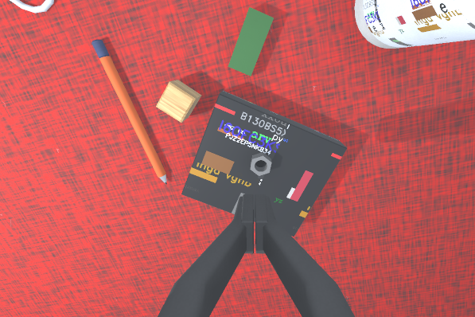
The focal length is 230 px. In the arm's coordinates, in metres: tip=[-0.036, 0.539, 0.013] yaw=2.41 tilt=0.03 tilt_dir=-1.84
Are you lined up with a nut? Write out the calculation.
Nut: pixel (258, 169)
Spot straight below the gripper: (254, 163)
Offset right in the image ≈ 0.002 m
Offset up in the image ≈ -0.007 m
Image right, in the arm's axes = (cos(yaw), sin(yaw)) = (cos(2.41), sin(2.41)) = (-0.744, 0.668)
Image up, in the arm's axes = (-sin(yaw), cos(yaw)) = (-0.668, -0.744)
Move = offset right · image right + offset up · image up = 0.002 · (-0.744, 0.668) + (-0.007) · (-0.668, -0.744) = (0.003, 0.007) m
Goal = tip + move = (-0.036, 0.539) + (0.003, 0.007) = (-0.033, 0.546) m
Distance to move = √(0.003² + 0.007²) = 0.008 m
Lined up (within 0.02 m)? 0.008 < 0.02, so yes
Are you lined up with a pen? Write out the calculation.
Pen: pixel (129, 107)
Spot straight below the gripper: (254, 163)
Offset right in the image ≈ -0.110 m
Offset up in the image ≈ 0.043 m
Image right, in the arm's axes = (cos(yaw), sin(yaw)) = (cos(2.41), sin(2.41)) = (-0.744, 0.668)
Image up, in the arm's axes = (-sin(yaw), cos(yaw)) = (-0.668, -0.744)
Move = offset right · image right + offset up · image up = -0.110 · (-0.744, 0.668) + 0.043 · (-0.668, -0.744) = (0.053, -0.105) m
Goal = tip + move = (-0.036, 0.539) + (0.053, -0.105) = (0.017, 0.434) m
Distance to move = √(0.053² + (-0.105)²) = 0.118 m
Lined up (within 0.02 m)? 0.118 ≥ 0.02, so no
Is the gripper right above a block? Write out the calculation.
Block: pixel (251, 41)
Spot straight below the gripper: (254, 163)
Offset right in the image ≈ -0.002 m
Offset up in the image ≈ 0.094 m
Image right, in the arm's axes = (cos(yaw), sin(yaw)) = (cos(2.41), sin(2.41)) = (-0.744, 0.668)
Image up, in the arm's axes = (-sin(yaw), cos(yaw)) = (-0.668, -0.744)
Move = offset right · image right + offset up · image up = -0.002 · (-0.744, 0.668) + 0.094 · (-0.668, -0.744) = (-0.061, -0.071) m
Goal = tip + move = (-0.036, 0.539) + (-0.061, -0.071) = (-0.097, 0.468) m
Distance to move = √((-0.061)² + (-0.071)²) = 0.094 m
Lined up (within 0.02 m)? 0.094 ≥ 0.02, so no
